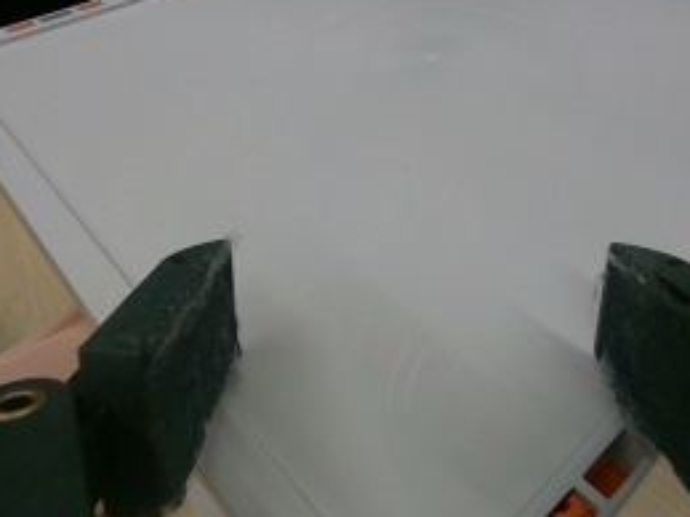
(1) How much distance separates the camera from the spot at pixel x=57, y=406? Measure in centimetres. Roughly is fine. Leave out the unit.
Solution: 6
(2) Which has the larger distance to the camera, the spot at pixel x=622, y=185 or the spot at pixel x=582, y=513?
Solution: spot at pixel x=622, y=185
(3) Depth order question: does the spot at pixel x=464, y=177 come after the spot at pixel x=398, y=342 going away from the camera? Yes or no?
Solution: Yes.
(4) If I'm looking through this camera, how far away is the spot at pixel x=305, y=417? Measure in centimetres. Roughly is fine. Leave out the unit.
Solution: 9
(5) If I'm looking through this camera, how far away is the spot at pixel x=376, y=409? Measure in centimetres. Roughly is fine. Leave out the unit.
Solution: 9
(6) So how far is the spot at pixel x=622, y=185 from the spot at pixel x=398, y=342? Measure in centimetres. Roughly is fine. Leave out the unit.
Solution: 9
